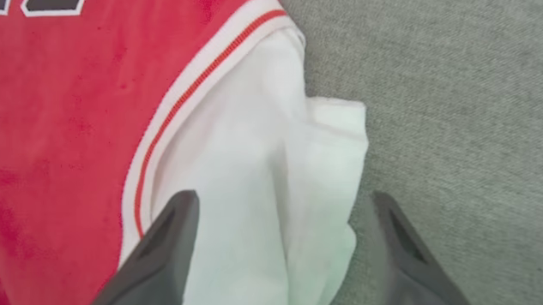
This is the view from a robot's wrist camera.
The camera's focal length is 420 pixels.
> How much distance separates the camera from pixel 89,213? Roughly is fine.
0.17 m
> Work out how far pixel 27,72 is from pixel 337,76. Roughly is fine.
0.13 m
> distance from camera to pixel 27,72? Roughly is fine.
0.18 m
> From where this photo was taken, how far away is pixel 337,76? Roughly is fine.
0.16 m
